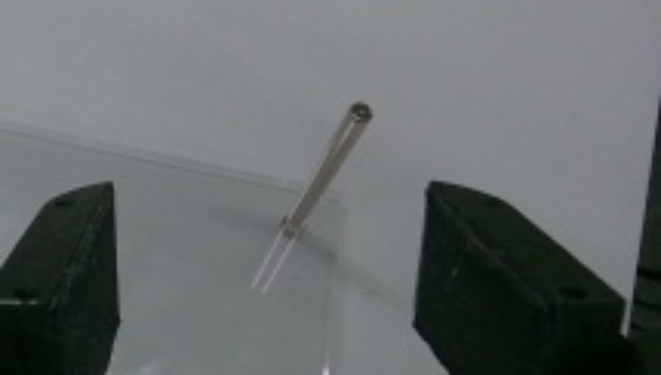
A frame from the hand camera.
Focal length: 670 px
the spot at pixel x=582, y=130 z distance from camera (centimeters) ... 28
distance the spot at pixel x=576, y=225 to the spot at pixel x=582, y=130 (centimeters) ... 4
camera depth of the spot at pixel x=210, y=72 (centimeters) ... 24
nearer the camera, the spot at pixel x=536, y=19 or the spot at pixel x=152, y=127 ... spot at pixel x=152, y=127
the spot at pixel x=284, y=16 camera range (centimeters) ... 26
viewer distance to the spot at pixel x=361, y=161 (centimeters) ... 24
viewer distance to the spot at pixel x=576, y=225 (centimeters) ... 26
